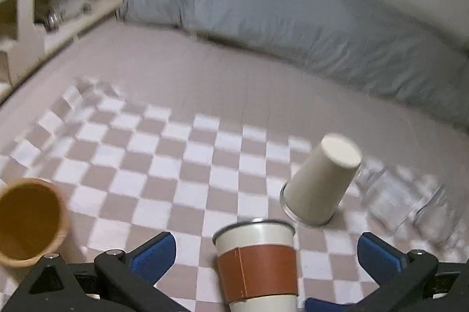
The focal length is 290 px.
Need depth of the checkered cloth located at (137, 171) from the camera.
34.2 centimetres, roughly.

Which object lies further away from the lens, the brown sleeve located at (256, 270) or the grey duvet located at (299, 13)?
The grey duvet, by depth.

